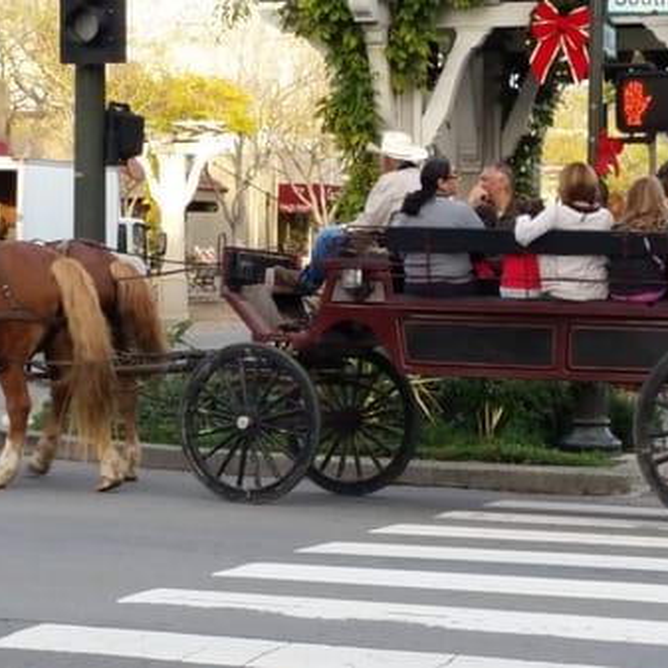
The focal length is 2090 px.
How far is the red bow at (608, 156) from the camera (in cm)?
1696.1
